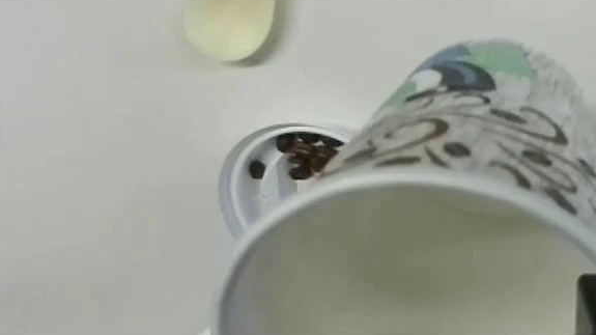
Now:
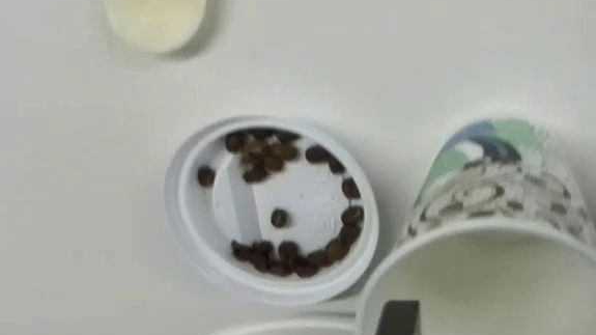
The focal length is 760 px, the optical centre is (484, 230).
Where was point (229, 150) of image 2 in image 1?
[279, 150]
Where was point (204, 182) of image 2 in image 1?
[255, 174]
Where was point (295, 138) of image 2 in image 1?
[339, 145]
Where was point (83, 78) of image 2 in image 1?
[158, 75]
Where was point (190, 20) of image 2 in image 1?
[256, 35]
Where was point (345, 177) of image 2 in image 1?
hidden
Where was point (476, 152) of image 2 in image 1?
moved
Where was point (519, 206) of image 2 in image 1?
moved
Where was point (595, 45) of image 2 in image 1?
out of view
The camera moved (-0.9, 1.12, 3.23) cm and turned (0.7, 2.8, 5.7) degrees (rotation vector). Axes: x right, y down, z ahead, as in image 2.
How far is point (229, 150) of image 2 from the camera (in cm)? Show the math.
Same point in image 1: (279, 150)
Lens distortion: small
With the camera's turn undone = (279, 150) rotated by (-0.7, -2.8, -5.7) degrees = (232, 181)
Parallax in y = 181 - 150 = 31 px
Pixels from centre = 181 - 230 = -49 px
Depth = (focal length × move down - pixels from centre × move ahead) / parallax = (760 × 1.12 - (-49) × 3.23) / 31 = (851.2 - (-158.27)) / 31 = 1009.47 / 31 = 32.6 cm
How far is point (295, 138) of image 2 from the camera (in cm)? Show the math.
Same point in image 1: (339, 145)
Lens distortion: small
With the camera's turn undone = (339, 145) rotated by (-0.7, -2.8, -5.7) degrees = (293, 170)
Parallax in y = 170 - 138 = 32 px
Pixels from centre = 170 - 230 = -60 px
Depth = (focal length × move down - pixels from centre × move ahead) / parallax = (760 × 1.12 - (-60) × 3.23) / 32 = (851.2 - (-193.8)) / 32 = 1045 / 32 = 32.7 cm
